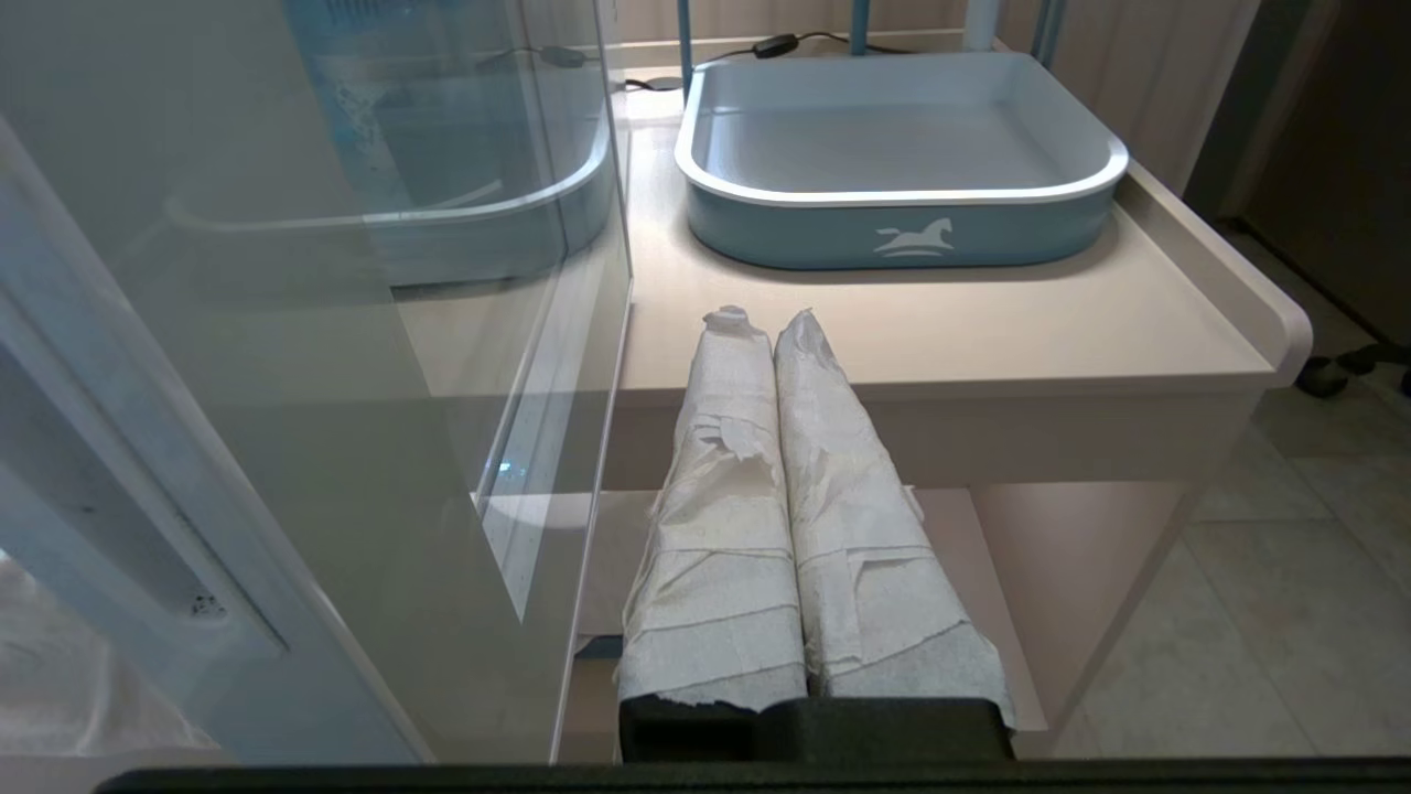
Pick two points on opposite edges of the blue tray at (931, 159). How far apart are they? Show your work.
True size ≈ 33.4 cm
Edges: (679, 166), (1127, 155)
Size in the image = √((1127 − 679)² + (166 − 155)²) = 448 px
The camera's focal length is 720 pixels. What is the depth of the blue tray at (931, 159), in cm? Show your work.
Distance from the camera = focal length × true size ÷ size in the image = 720 × 33.4 ÷ 448 = 53.7 cm
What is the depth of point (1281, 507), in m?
1.433
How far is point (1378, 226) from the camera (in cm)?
176.6
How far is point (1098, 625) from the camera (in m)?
0.651
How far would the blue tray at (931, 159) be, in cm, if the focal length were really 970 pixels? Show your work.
Distance from the camera = focal length × true size ÷ size in the image = 970 × 33.4 ÷ 448 = 72.3 cm
